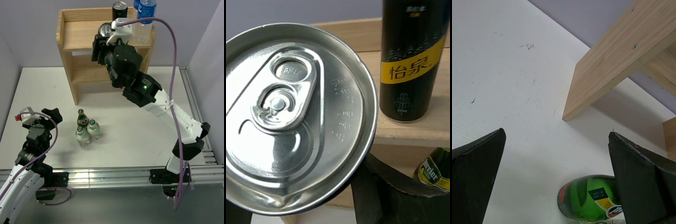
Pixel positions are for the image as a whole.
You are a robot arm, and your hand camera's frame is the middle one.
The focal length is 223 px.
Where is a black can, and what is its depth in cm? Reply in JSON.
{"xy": [413, 50], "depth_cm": 19.5}
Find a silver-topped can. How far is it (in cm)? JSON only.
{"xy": [282, 115], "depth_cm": 8.5}
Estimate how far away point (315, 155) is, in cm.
8.5
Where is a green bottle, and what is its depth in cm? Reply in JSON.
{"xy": [438, 172], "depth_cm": 29.7}
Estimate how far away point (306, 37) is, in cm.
9.8
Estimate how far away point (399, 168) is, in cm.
45.3
